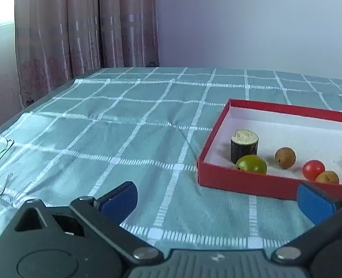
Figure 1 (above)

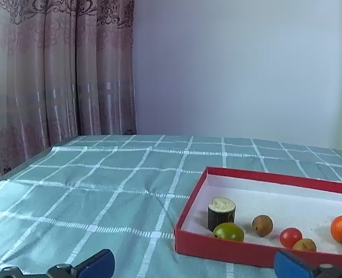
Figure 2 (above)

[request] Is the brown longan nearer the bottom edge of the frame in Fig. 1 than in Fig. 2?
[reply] no
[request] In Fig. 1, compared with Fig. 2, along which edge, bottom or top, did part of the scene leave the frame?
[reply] top
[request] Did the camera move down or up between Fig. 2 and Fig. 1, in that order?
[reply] down
